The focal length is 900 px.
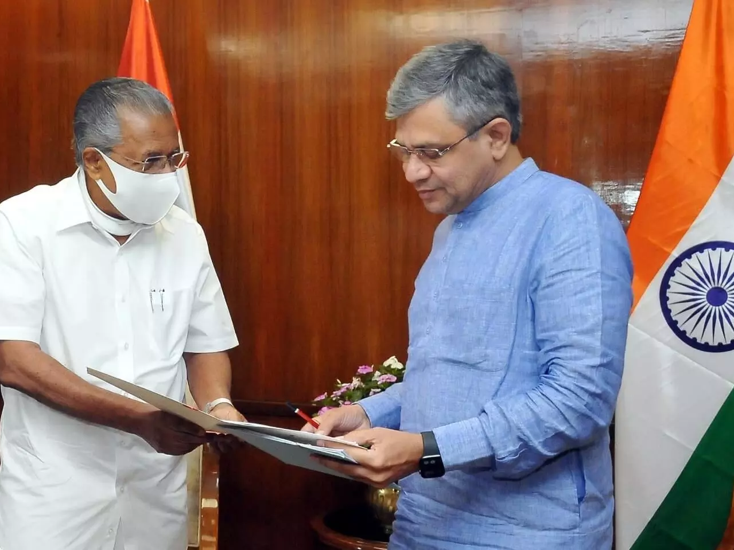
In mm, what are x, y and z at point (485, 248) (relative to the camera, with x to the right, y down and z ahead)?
(208, -47, 1584)

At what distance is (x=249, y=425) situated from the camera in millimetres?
1414

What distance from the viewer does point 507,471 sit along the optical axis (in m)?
1.47

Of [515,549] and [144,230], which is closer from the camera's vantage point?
[515,549]

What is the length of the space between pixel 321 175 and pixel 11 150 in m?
1.32

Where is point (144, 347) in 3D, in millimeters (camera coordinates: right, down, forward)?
(-526, 171, 2100)

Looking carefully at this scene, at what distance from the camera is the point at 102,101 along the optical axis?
2068 mm

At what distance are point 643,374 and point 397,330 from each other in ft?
3.00

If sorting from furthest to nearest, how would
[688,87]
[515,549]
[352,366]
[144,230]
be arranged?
[352,366], [688,87], [144,230], [515,549]

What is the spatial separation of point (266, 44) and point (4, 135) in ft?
3.86

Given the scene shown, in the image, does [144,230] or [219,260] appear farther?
[219,260]

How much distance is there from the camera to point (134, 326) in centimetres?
210

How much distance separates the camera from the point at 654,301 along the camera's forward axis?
260 cm

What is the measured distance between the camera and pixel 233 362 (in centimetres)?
334

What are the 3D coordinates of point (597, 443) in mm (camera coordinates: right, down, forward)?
(401, 294, 1573)

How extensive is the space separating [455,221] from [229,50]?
6.29 feet

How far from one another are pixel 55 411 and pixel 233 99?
1.64m

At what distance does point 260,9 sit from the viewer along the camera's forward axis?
3.30 m

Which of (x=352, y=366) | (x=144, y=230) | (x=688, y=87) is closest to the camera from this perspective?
(x=144, y=230)

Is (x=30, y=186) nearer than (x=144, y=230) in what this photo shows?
No

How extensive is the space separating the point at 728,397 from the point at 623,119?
0.96 m

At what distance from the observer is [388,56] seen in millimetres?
3154

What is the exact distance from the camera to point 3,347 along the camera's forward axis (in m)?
1.96
